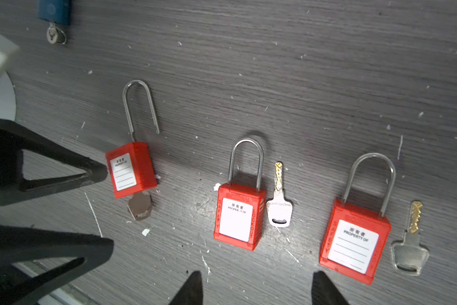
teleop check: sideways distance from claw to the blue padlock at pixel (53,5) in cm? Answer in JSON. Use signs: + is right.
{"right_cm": -21.7}
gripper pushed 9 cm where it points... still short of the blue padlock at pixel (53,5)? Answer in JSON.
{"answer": true}
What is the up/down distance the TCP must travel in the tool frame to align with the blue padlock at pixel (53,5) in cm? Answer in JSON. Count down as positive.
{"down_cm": -11.9}
